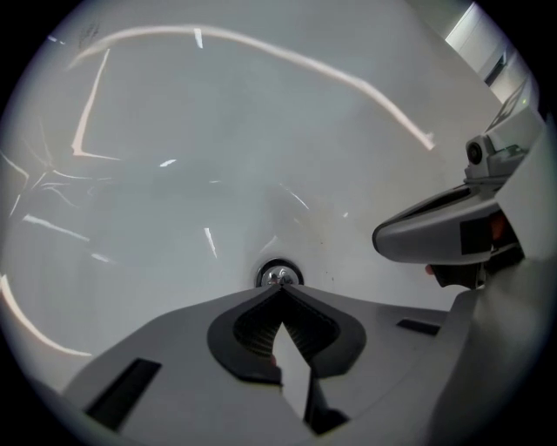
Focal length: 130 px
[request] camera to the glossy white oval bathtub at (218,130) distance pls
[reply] 0.133 meters
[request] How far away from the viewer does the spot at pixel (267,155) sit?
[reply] 0.154 meters
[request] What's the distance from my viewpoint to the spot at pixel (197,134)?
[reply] 0.128 meters
